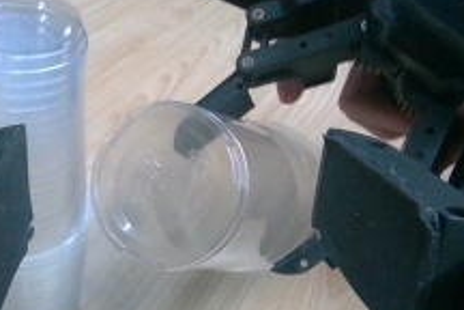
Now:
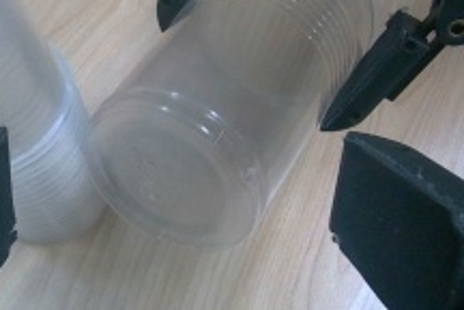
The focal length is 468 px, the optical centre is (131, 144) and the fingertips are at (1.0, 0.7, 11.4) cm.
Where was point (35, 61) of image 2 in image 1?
[74, 186]
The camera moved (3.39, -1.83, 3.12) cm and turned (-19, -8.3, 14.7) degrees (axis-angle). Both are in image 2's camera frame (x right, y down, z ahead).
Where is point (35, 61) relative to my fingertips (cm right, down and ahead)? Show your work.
In image 1: (74, 186)
Lens distortion: small
Corrected for the turn = (74, 186) rotated by (19, 8.3, -14.7) degrees = (134, 35)
Parallax in x = 134 - 35 = 99 px
Pixels from centre = 134 - 131 = 3 px
Depth = (focal length * move right - pixels from centre * move ahead) / parallax = (468 * 3.39 - 3 * 3.12) / 99 = (1586.52 - 9.36) / 99 = 1577.16 / 99 = 15.9 cm
Right of the camera = (x - centre x) * depth / focal length = (35 - 131) * 15.9 / 468 = -3.3 cm
Down from the camera = (y - centre y) * depth / focal length = (61 - 144) * 15.9 / 468 = -2.8 cm
Offset = (right, down, depth) - fingertips = (-3.3, -2.8, 15.9) - (1.0, 0.7, 11.4) = (-4.3, -3.5, 4.5) cm
If I closed now, would that point be between the fingertips? no
